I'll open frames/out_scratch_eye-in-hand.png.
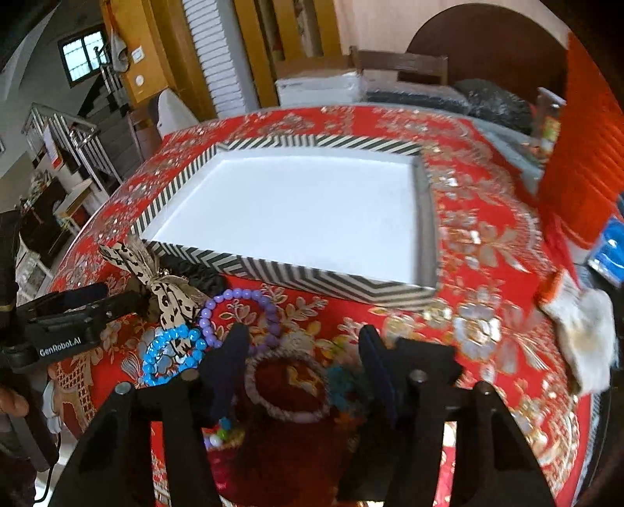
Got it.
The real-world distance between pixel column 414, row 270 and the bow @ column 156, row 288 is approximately 23.0 centimetres.
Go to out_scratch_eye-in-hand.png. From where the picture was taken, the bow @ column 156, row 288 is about 18.8 centimetres away.
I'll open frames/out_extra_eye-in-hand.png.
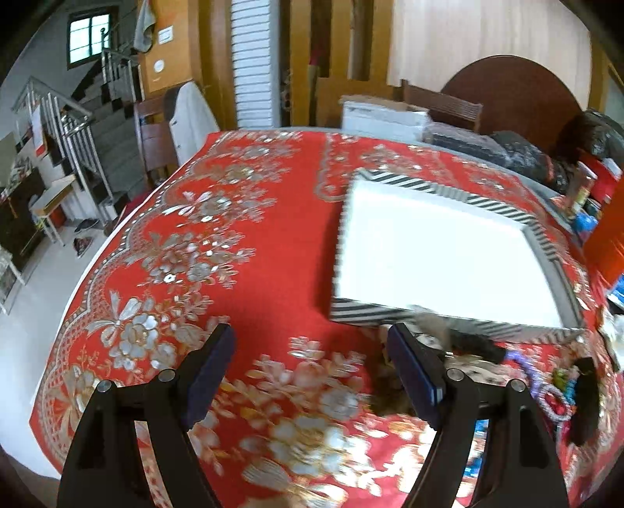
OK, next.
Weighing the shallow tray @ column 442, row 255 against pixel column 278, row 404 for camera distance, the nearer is pixel column 278, row 404.
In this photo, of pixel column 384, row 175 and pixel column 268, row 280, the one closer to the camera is pixel column 268, row 280.
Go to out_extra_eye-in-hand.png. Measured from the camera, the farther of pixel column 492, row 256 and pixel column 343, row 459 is pixel column 492, row 256.
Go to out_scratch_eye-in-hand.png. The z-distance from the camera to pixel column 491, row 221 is 20.9 centimetres.
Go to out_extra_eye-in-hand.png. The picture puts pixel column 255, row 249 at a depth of 25.7 centimetres.
